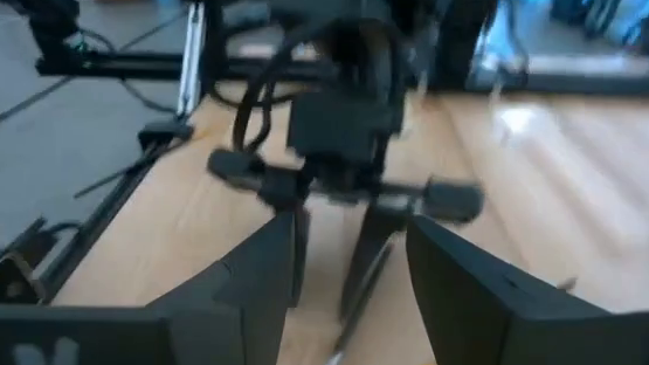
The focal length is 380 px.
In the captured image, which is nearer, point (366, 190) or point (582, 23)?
point (366, 190)

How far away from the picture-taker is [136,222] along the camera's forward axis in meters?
0.316

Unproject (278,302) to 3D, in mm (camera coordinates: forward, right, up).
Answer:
(83, -10, -26)

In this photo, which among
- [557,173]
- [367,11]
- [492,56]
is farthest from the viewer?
[492,56]

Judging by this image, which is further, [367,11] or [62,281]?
[62,281]

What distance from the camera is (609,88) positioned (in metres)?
0.560

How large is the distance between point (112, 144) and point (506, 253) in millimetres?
2111

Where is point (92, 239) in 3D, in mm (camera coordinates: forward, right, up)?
(299, -185, -45)

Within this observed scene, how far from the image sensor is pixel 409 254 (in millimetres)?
105

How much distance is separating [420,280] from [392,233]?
0.145 metres

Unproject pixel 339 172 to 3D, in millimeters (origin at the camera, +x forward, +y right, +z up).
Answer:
(242, 10, 6)

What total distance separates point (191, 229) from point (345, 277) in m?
0.133

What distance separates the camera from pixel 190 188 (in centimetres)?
35.7

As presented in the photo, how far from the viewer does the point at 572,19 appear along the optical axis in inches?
174.91

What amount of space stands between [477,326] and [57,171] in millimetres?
2118

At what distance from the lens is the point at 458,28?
0.510 m

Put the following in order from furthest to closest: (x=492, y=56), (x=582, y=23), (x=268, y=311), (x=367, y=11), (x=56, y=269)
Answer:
(x=582, y=23) > (x=492, y=56) > (x=56, y=269) > (x=367, y=11) > (x=268, y=311)

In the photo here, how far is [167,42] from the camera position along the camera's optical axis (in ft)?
10.540

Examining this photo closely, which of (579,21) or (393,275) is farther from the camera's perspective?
(579,21)

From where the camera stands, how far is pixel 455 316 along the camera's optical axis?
3.11 inches

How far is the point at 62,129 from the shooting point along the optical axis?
208.2 centimetres

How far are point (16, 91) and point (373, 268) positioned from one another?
3078mm

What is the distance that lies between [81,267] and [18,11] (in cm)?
46.5
